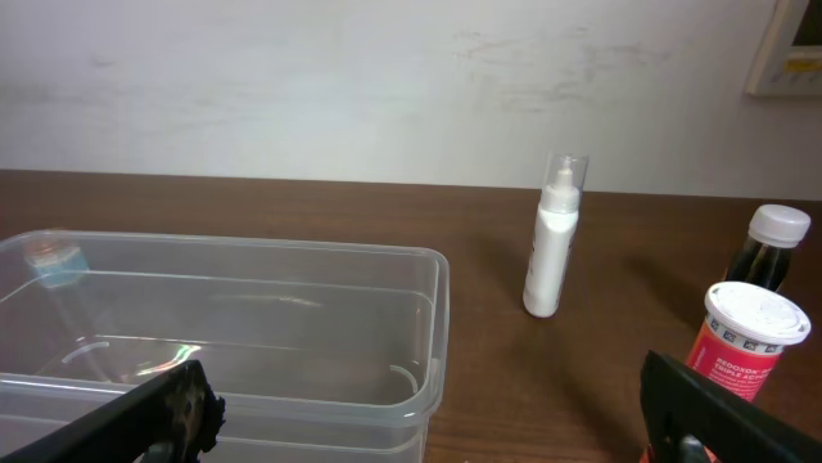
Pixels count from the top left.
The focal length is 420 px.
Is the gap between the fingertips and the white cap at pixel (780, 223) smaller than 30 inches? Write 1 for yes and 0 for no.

1

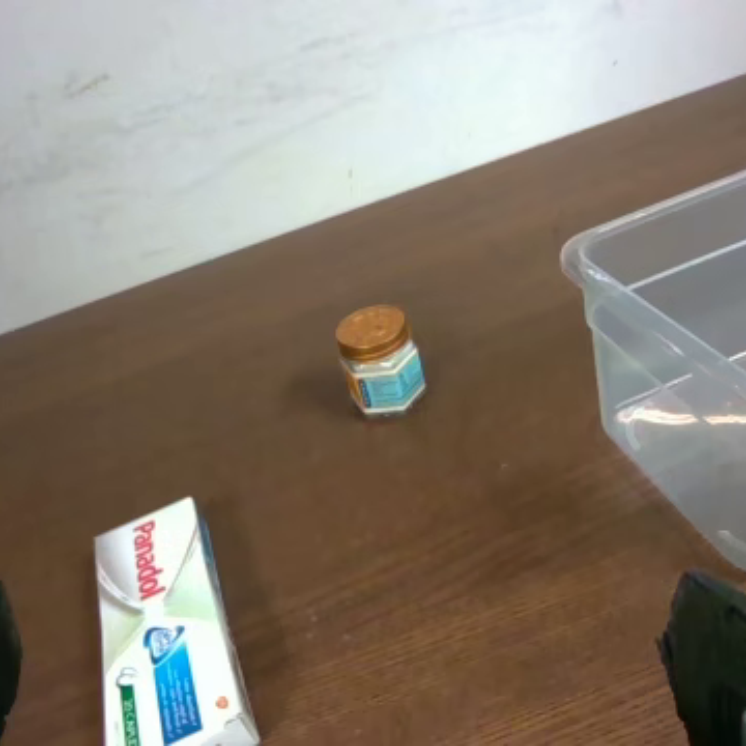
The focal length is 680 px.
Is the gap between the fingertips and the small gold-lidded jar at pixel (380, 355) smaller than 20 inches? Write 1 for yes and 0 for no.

1

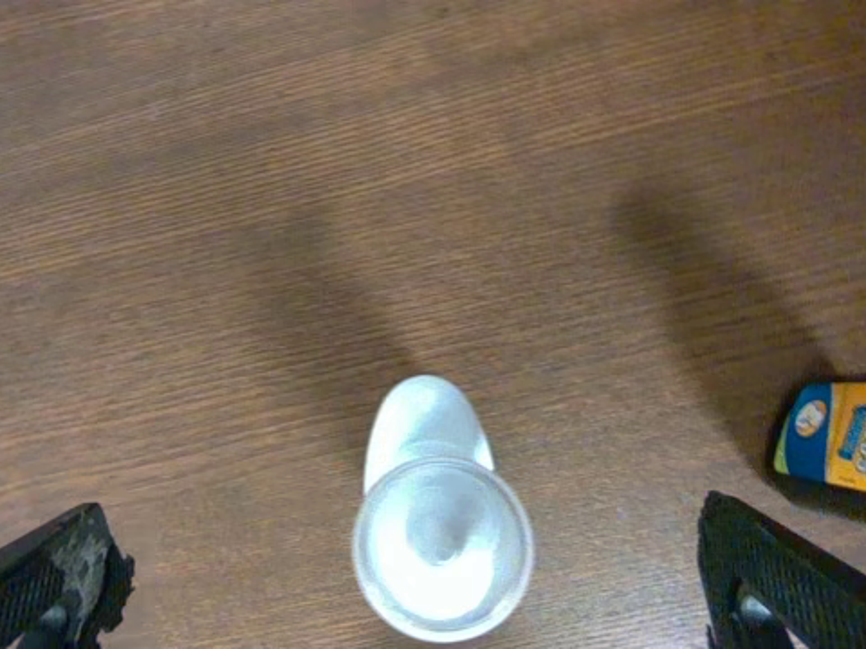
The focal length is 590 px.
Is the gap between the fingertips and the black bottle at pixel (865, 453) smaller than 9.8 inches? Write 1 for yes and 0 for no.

1

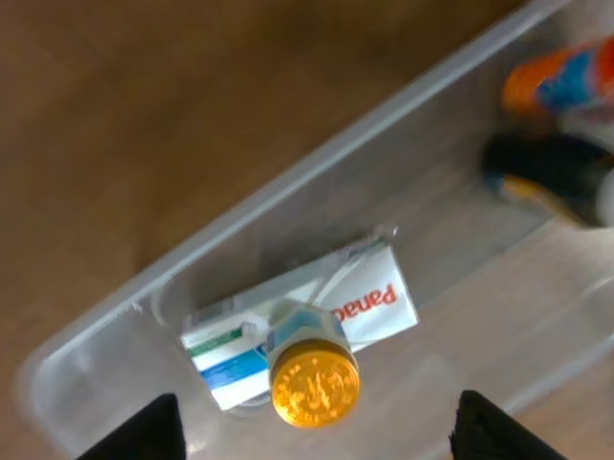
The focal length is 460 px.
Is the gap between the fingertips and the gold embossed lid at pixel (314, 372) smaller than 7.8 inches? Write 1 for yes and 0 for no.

1

